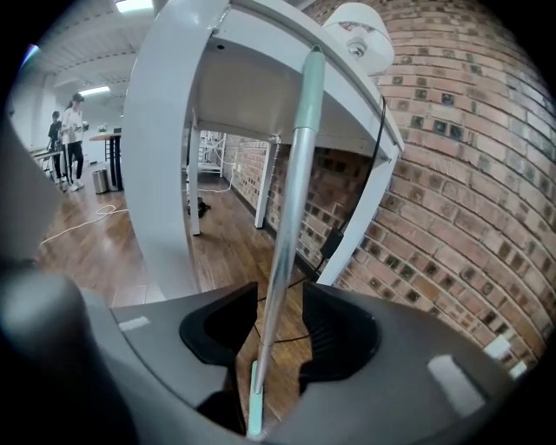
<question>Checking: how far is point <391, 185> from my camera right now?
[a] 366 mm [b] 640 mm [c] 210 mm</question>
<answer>[a] 366 mm</answer>
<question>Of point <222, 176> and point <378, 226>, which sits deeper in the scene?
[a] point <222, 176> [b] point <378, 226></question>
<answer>[a] point <222, 176></answer>
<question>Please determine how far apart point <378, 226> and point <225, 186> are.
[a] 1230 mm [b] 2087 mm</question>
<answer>[b] 2087 mm</answer>
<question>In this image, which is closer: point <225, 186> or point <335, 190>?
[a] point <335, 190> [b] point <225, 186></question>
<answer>[a] point <335, 190></answer>
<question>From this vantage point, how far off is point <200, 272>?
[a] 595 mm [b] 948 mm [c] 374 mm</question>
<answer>[a] 595 mm</answer>
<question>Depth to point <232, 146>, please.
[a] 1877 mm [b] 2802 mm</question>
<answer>[a] 1877 mm</answer>
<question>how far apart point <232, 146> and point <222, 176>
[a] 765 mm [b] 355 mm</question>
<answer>[a] 765 mm</answer>
